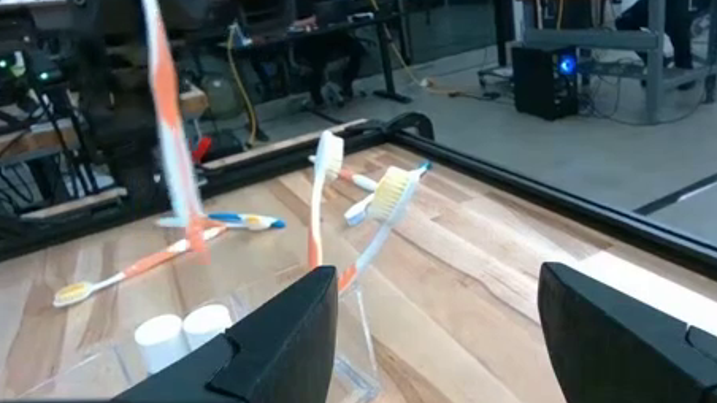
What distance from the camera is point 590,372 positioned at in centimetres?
8.5

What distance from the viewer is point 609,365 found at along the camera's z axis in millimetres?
80

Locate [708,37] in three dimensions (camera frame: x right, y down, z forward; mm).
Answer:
(2268, -1065, 3154)

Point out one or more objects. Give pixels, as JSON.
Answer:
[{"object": "handle", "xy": [173, 111]}]

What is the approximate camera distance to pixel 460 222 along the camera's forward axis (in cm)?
52.1

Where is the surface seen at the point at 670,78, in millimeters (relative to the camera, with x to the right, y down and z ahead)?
(1961, -773, 3085)

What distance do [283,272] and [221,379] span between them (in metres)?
0.44

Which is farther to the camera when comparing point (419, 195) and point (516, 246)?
point (419, 195)

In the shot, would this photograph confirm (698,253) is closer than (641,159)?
Yes

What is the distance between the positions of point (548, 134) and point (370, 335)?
126.01 inches

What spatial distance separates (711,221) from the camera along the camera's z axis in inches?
77.48

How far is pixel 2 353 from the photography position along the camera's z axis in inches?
18.19

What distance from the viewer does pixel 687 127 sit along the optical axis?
9.605 feet

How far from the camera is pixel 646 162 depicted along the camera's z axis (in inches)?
101.80

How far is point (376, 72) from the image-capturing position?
16.575ft

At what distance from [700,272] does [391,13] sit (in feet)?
15.01

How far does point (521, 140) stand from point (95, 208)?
2927 millimetres
